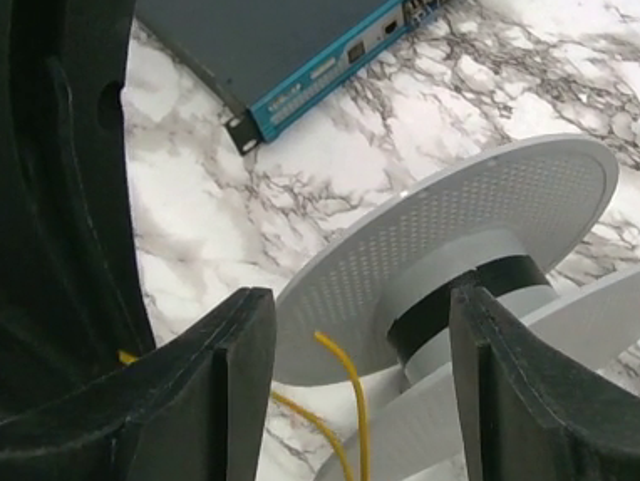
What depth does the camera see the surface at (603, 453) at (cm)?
about 5.3 centimeters

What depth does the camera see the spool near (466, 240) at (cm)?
about 29.1 centimeters

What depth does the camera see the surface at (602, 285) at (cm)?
about 21.3 centimeters

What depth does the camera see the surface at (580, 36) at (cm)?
about 49.3 centimeters

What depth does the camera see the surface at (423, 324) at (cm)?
about 28.7 centimeters

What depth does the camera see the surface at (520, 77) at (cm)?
about 48.7 centimeters

